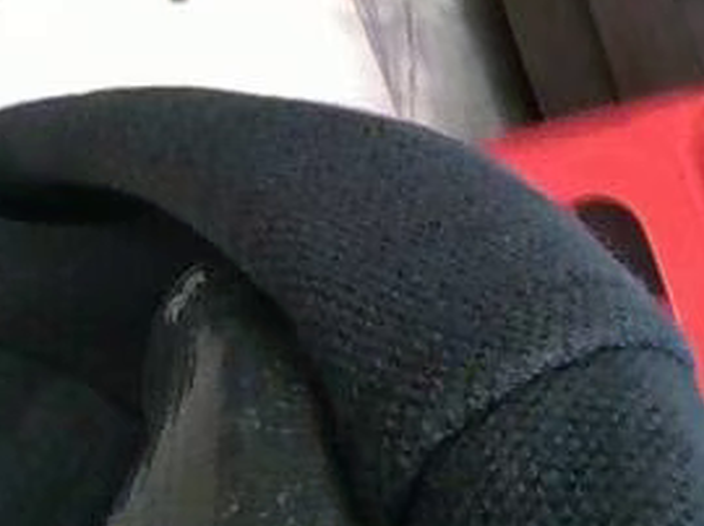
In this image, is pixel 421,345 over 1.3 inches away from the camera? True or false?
True.
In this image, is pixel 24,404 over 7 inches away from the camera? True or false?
False.
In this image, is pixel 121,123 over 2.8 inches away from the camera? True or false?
True.
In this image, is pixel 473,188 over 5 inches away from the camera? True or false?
False.
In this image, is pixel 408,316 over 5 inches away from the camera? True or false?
False.
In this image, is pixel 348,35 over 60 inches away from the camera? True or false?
False.
